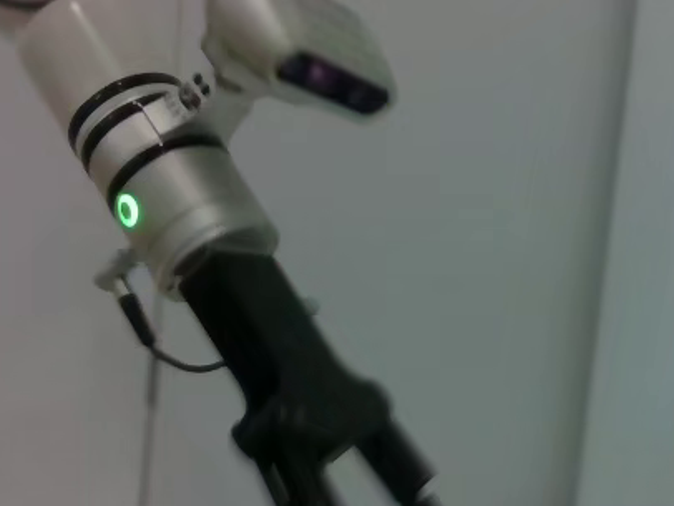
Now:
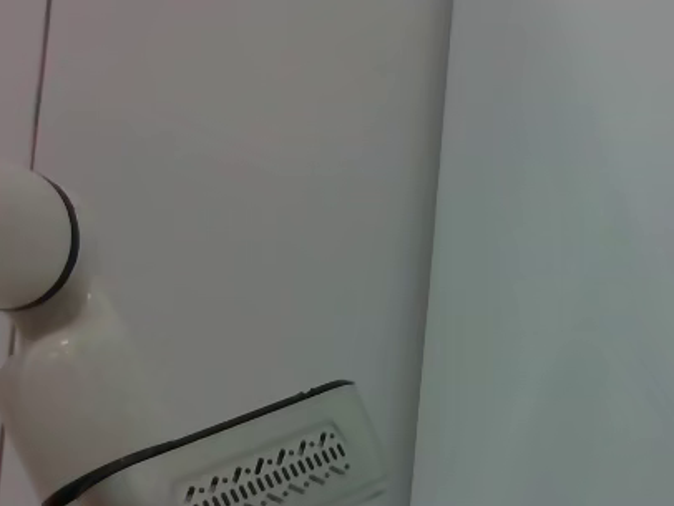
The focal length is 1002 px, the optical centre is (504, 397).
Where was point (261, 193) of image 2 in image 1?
out of view
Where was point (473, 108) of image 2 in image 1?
out of view
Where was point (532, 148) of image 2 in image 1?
out of view
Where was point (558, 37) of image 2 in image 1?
out of view
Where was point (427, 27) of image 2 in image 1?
out of view
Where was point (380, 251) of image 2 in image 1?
[570, 55]
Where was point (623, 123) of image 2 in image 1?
out of view
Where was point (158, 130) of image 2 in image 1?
out of view
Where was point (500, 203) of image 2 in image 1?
out of view
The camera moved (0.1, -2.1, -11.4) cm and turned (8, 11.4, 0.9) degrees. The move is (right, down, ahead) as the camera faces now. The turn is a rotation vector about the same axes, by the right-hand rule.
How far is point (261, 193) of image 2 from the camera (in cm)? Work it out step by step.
In image 1: out of view, so can't triangulate
Depth: about 88.2 cm
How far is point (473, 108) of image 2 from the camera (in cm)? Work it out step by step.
In image 1: out of view, so can't triangulate
Depth: about 92.1 cm
